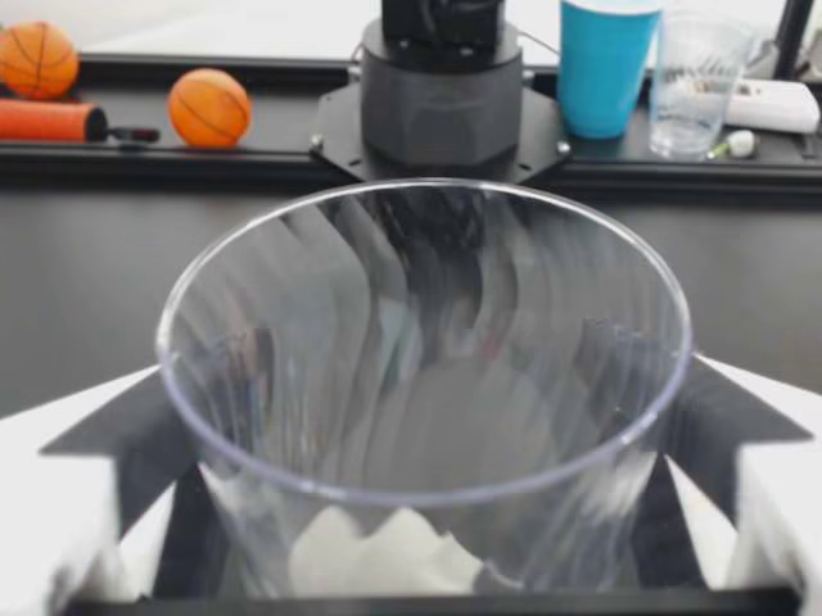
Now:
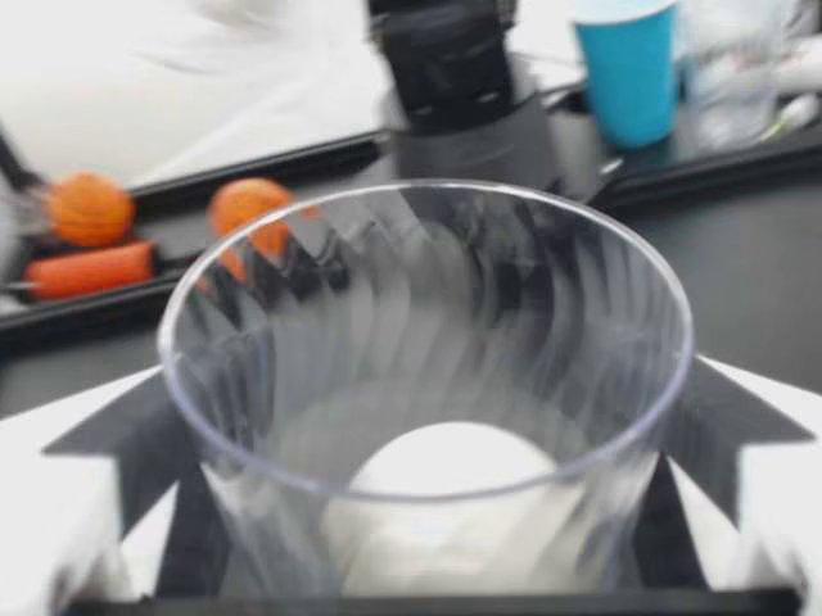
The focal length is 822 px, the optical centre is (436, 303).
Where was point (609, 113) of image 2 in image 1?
[570, 99]
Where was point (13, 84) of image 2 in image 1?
out of view
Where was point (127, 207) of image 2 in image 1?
[77, 67]
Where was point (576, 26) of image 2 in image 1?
[563, 6]
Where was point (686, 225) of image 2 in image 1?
[621, 217]
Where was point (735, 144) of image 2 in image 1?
[679, 157]
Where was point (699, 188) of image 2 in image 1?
[639, 187]
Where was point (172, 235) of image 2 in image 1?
[120, 107]
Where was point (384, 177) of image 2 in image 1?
[349, 104]
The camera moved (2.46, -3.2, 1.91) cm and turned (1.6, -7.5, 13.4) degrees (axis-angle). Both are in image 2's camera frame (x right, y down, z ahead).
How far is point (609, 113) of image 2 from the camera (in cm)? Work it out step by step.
Same point in image 1: (570, 99)
Lens distortion: small
Corrected for the turn = (570, 99) rotated by (-1.6, 7.5, -13.4) degrees = (631, 79)
Disparity in y = 79 - 113 = -34 px
Pixels from centre = 79 - 303 = -224 px
Depth = (focal length × move down - pixels from centre × move ahead) / disparity = (822 × (-3.2) - (-224) × 1.91) / (-34) = (-2630.4 - (-427.84)) / (-34) = -2202.56 / (-34) = 64.8 cm
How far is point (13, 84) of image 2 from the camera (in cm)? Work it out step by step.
Same point in image 1: out of view, so can't triangulate
Estimated depth ≈ 74.2 cm
